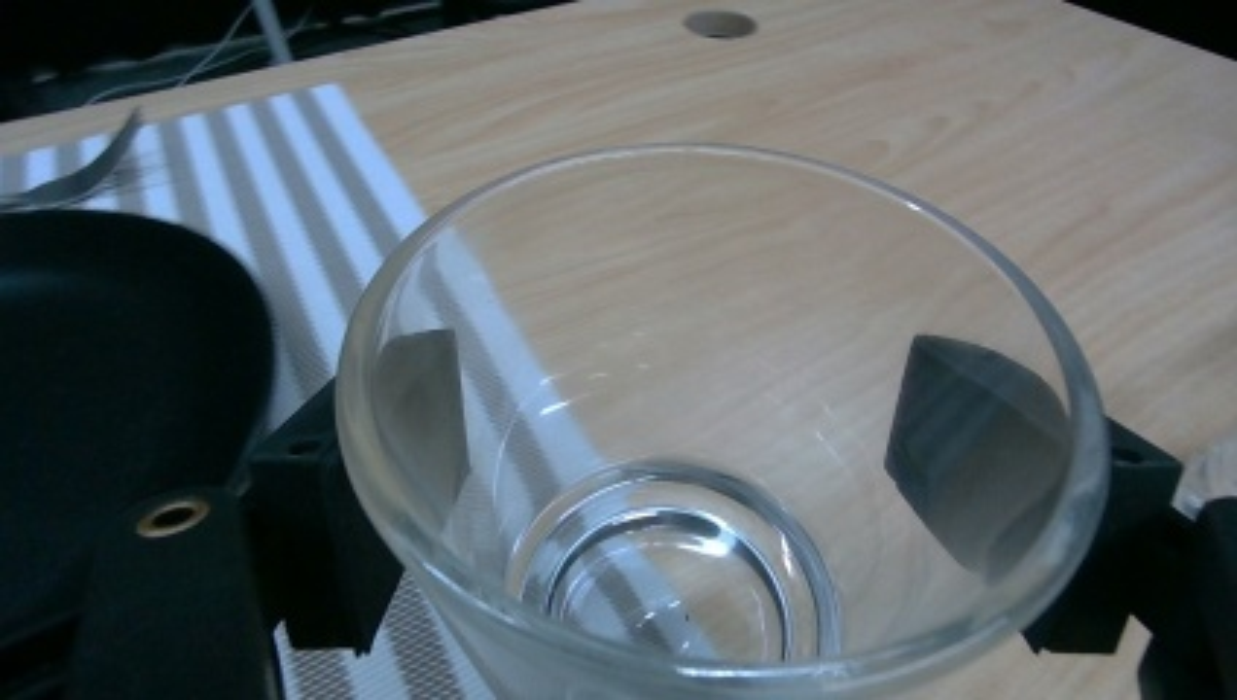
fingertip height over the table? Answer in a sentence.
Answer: I'd estimate 8.1 cm.
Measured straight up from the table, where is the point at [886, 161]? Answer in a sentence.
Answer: Its height is 0.0 cm.
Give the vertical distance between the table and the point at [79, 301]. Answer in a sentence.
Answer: It's 1.5 cm up.
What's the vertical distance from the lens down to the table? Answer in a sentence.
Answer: The camera is at 17.1 cm.
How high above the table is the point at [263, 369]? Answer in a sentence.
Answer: It's 2.7 cm up.
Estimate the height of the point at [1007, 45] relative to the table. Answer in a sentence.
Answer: Its height is 0.0 cm.
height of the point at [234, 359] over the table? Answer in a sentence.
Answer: It's 2.1 cm up.
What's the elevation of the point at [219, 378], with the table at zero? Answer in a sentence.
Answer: Its height is 1.7 cm.
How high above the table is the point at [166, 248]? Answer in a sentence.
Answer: It's 2.5 cm up.
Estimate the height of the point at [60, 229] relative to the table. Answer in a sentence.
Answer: Its height is 2.8 cm.
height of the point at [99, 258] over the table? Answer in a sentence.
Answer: Its height is 2.1 cm.
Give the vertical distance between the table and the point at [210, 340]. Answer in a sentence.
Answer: It's 1.7 cm up.
